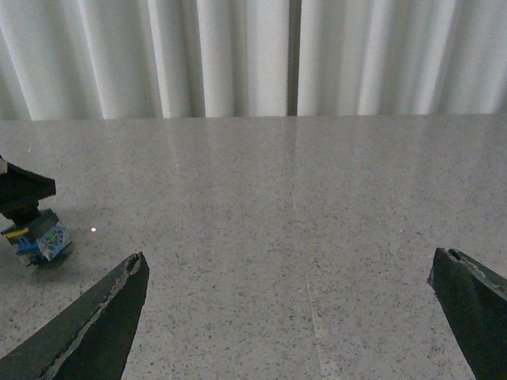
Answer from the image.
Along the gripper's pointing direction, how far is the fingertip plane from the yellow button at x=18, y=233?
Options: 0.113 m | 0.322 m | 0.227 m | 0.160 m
0.160 m
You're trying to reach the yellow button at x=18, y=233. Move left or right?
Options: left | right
left
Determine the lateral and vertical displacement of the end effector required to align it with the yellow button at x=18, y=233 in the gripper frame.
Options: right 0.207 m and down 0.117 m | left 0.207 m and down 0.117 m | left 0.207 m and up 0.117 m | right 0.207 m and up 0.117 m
left 0.207 m and down 0.117 m
